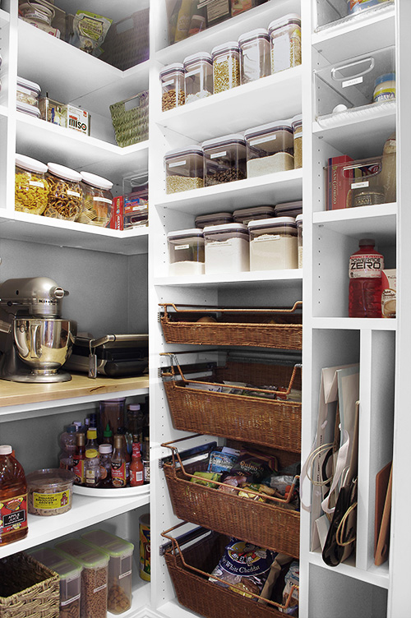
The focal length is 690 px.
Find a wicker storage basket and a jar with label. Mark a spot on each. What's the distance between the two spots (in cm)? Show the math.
Wicker storage basket: at (232, 327), depth ≈ 217.2 cm
Jar with label: at (30, 186), depth ≈ 225.8 cm
Offset in the image plane ≈ 80.5 cm
Depth offset = 225.8 - 217.2 = 8.6 cm
Total distance = √(offset in the image plane² + depth offset²) = √(80.5² + 8.6²) = 81.0 cm
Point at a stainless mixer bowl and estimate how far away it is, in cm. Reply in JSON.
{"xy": [44, 342], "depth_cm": 232.7}
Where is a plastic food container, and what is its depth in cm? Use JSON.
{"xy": [115, 568], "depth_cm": 242.1}
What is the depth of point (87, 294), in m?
2.879
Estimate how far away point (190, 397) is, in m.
2.320
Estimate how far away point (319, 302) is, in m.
2.007
